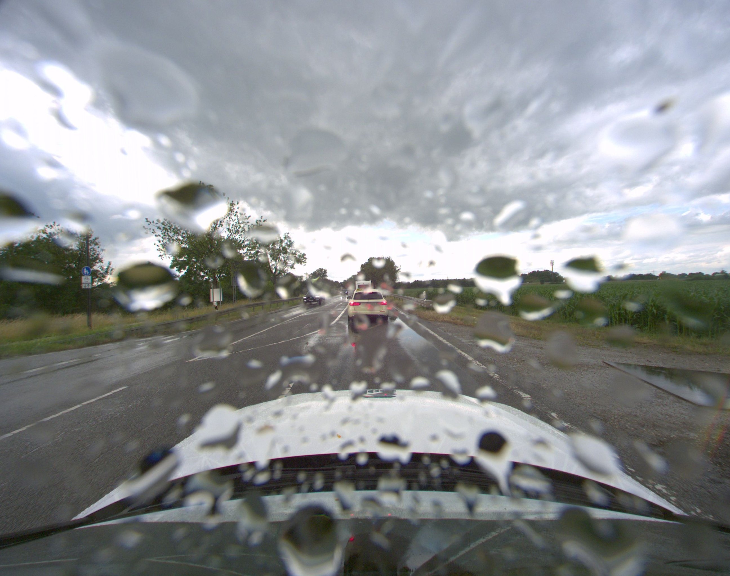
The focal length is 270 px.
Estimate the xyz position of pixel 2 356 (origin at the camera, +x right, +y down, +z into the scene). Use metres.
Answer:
(-10.90, 2.06, 8.10)

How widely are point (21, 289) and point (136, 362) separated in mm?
31490

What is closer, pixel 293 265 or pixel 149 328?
pixel 149 328

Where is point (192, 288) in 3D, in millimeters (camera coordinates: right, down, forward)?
(-27583, 340, 42381)

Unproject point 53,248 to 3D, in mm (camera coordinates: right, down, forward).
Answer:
(-33892, -4059, 29270)

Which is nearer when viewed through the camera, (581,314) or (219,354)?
(219,354)

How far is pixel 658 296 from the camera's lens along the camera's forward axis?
35.5 ft

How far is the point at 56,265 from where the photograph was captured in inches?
1122

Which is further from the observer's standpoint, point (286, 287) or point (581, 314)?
point (286, 287)

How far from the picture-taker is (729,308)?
878cm

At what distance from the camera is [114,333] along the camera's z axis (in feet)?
34.7

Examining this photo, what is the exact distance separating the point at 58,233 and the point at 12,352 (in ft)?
106

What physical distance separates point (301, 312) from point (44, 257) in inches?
1112

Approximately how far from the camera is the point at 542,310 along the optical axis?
16.0 meters

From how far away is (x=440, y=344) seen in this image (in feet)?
23.6

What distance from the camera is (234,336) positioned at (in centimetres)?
949

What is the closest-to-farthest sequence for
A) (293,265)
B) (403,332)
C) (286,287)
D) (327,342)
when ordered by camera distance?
(327,342) < (403,332) < (293,265) < (286,287)

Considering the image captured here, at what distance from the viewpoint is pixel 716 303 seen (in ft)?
28.6

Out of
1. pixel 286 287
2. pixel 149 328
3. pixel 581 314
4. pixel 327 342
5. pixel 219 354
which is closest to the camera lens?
pixel 219 354

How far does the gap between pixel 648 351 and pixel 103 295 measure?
152 ft

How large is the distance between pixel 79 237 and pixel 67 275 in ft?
15.6

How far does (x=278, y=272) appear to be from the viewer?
43.4m

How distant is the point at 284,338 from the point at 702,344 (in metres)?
12.4
